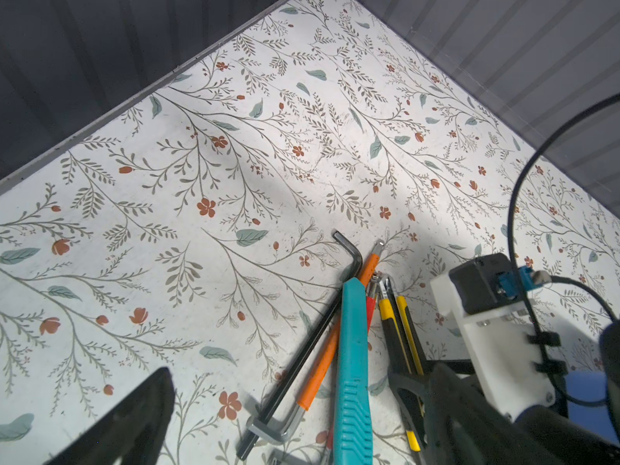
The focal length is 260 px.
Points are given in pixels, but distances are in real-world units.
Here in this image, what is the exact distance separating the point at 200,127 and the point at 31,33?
0.14m

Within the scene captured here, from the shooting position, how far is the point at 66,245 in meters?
0.21

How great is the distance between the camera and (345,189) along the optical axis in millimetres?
322

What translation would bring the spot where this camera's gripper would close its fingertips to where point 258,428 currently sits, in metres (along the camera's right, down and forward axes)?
(-0.035, 0.087, 0.101)

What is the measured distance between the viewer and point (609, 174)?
51.0cm

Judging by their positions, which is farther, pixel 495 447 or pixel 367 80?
pixel 367 80

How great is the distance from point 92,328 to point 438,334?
0.33 m

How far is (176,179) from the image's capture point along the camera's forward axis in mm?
256

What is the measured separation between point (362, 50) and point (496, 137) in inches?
10.80

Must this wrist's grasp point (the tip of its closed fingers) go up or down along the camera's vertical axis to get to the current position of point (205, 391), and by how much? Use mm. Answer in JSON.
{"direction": "down", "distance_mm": 68}

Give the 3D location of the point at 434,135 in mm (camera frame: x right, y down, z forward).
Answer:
(194, -141, 415)

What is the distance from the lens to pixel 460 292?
7.41 inches

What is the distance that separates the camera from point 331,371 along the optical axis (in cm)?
24.6

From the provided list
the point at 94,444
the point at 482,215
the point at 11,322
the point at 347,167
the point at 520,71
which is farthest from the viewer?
the point at 520,71

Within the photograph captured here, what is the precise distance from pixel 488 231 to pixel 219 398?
389mm

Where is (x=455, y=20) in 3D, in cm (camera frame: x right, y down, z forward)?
(25.4, -34.9, 46.9)

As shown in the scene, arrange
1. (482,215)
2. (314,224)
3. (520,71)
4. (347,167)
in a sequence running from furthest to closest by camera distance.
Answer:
1. (520,71)
2. (482,215)
3. (347,167)
4. (314,224)

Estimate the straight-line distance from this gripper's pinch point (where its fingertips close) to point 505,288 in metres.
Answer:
0.15

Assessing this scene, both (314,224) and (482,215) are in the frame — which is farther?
(482,215)

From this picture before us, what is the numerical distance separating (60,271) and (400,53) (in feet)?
1.79

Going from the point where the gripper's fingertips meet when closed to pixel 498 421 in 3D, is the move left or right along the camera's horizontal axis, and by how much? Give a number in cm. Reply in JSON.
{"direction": "right", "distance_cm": 5.3}

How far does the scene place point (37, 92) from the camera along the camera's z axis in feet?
0.74

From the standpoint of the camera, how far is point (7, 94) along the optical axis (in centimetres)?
20.8

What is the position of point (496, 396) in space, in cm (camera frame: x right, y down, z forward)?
(11.5, 9.5, 16.5)

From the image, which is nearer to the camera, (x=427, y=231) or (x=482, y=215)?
(x=427, y=231)

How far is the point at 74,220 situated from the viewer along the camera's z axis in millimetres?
215

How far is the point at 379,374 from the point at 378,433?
4.5cm
